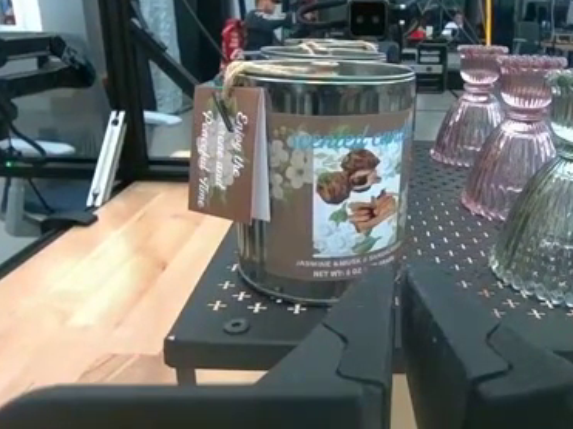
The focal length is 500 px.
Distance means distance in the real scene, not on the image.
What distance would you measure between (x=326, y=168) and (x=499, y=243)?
0.102 meters

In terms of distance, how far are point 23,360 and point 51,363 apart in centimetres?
2.2

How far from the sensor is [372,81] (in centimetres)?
17.7

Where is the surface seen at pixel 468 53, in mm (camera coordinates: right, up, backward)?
(143, 127, -373)

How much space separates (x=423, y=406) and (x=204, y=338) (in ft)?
0.366

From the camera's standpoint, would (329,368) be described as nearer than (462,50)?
Yes

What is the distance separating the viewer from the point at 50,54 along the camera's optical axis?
945 millimetres

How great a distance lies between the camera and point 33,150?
890mm

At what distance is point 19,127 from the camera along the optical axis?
937 mm

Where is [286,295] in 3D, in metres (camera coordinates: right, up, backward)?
(0.001, -0.033, -0.208)

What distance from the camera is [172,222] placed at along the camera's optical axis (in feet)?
2.124

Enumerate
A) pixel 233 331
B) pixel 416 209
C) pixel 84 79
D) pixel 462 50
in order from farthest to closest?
pixel 84 79 > pixel 462 50 > pixel 416 209 > pixel 233 331

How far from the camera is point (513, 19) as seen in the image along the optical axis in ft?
16.011

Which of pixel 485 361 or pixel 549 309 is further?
pixel 549 309

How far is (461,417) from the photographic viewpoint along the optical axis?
6.8 centimetres

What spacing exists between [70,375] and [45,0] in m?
4.861

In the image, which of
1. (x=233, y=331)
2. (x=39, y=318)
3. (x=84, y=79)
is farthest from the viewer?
(x=84, y=79)

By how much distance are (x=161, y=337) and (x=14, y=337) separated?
11.8cm

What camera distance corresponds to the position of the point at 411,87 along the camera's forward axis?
0.193 meters

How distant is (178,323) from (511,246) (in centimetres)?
14.5

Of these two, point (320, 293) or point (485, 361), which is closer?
point (485, 361)

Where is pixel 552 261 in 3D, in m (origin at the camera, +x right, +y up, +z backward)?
(0.111, -0.020, -0.198)

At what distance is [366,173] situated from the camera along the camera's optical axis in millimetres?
187
